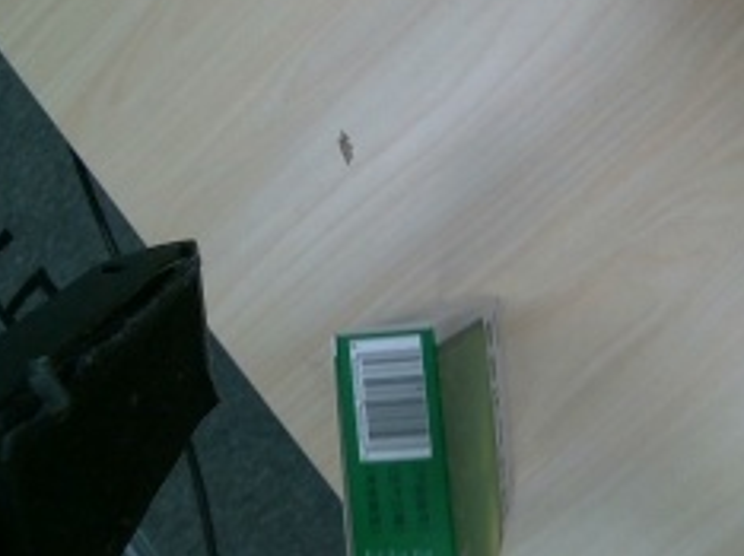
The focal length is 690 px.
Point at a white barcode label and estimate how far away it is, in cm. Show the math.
Location: (392, 436)
Edge pixels: (385, 337), (396, 457)
Size in pixels = sqrt((396 - 385)^2 + (457 - 337)^2) = 121 px
Actual size ≈ 3.1 cm
Depth = focal length * actual size / size in pixels = 690 * 3.1 / 121 = 17.7 cm
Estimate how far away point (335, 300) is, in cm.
33.1
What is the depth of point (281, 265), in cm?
33.6
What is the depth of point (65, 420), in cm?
6.1
